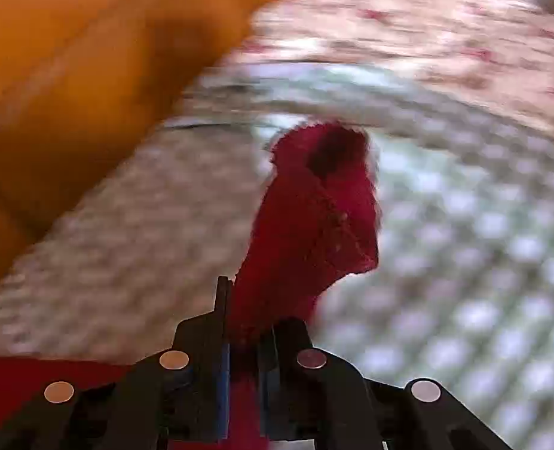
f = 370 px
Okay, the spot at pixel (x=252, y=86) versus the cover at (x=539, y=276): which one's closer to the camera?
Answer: The cover at (x=539, y=276), it seems.
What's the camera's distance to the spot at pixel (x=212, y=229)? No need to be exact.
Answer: Approximately 0.30 metres.
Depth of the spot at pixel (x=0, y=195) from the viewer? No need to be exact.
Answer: Roughly 0.35 metres from the viewpoint.
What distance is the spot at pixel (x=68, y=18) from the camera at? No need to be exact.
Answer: It's roughly 0.30 metres from the lens.
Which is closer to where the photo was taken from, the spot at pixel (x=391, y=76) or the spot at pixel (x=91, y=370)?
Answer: The nearer one is the spot at pixel (x=91, y=370).
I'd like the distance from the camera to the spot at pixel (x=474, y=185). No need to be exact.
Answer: Roughly 0.23 metres from the viewpoint.
